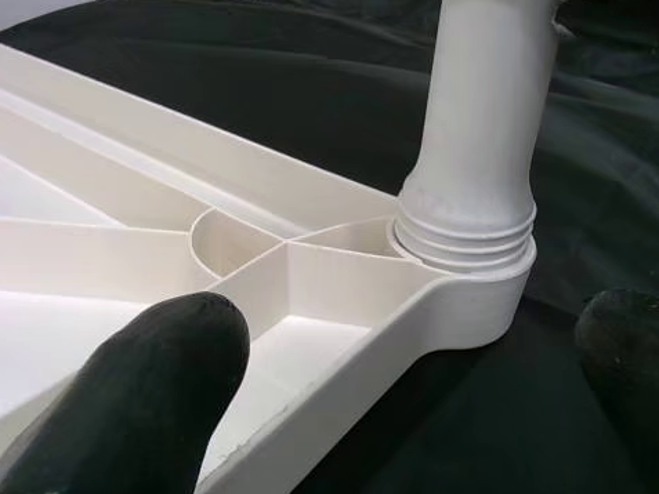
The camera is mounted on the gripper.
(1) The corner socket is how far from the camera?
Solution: around 19.7 centimetres
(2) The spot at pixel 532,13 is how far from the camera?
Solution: around 16.2 centimetres
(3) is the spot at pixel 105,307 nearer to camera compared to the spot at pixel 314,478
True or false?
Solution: false
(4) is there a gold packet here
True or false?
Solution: false
